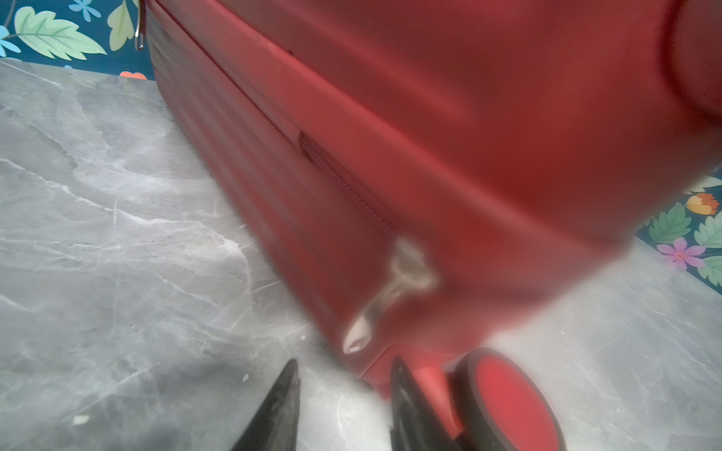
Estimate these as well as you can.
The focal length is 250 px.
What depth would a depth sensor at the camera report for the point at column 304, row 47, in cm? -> 7.8
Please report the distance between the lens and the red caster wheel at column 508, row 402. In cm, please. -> 12.4
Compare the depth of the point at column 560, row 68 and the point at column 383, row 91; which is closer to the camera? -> point at column 560, row 68
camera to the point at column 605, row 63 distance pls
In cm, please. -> 3.9
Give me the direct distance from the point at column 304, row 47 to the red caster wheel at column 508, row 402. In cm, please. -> 16.9
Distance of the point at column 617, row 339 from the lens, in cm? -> 26.5
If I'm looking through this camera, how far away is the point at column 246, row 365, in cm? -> 14.8
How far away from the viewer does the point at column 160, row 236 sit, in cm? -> 19.0
